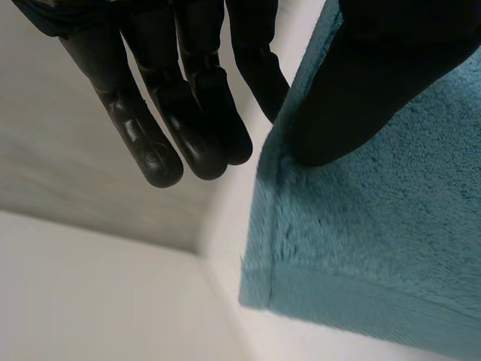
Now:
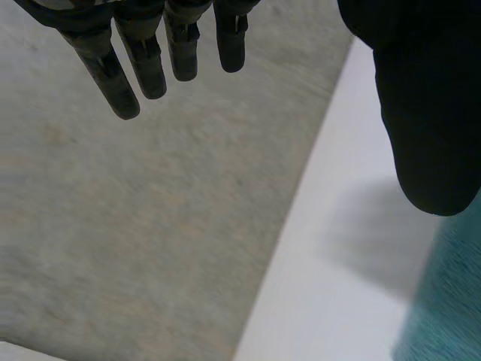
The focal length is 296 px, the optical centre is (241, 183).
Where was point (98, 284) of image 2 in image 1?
[99, 170]
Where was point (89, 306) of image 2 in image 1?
[92, 187]
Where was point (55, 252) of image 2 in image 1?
[57, 142]
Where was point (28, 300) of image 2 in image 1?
[38, 183]
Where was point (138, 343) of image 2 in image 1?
[136, 215]
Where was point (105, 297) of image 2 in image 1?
[106, 180]
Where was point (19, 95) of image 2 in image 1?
out of view
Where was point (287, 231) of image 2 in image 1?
[254, 125]
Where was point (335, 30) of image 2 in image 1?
out of view
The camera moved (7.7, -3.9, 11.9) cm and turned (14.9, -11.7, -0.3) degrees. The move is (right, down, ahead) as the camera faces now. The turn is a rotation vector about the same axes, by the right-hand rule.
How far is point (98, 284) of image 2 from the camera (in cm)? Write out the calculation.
In image 1: (99, 170)
Lens distortion: small
Without the rotation = (99, 170) rotated by (-14.9, 11.7, 0.3) degrees = (166, 246)
Parallax in x = 166 − 98 = 68 px
Pixels from centre = 166 − 241 = -75 px
Depth = (focal length × move right − pixels from centre × move ahead) / parallax = (296 × 7.7 − (-75) × 11.9) / 68 = (2279.2 − (-892.5)) / 68 = 3171.7 / 68 = 46.6 cm
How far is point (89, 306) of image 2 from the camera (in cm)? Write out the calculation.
In image 1: (92, 187)
Lens distortion: small
Without the rotation = (92, 187) rotated by (-14.9, 11.7, 0.3) degrees = (158, 262)
Parallax in x = 158 − 89 = 69 px
Pixels from centre = 158 − 241 = -83 px
Depth = (focal length × move right − pixels from centre × move ahead) / parallax = (296 × 7.7 − (-83) × 11.9) / 69 = (2279.2 − (-987.7)) / 69 = 3266.9 / 69 = 47.3 cm
